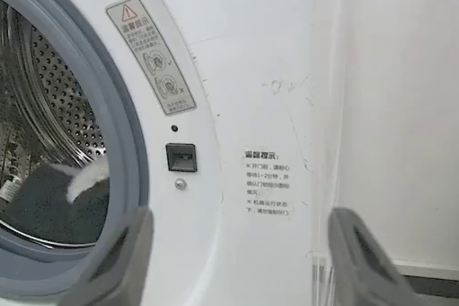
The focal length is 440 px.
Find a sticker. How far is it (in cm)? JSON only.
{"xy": [132, 21], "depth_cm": 29.6}
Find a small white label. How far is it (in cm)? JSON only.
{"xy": [268, 171], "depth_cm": 29.5}
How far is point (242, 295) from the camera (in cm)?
34.8
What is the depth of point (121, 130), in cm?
33.3
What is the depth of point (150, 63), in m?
0.306
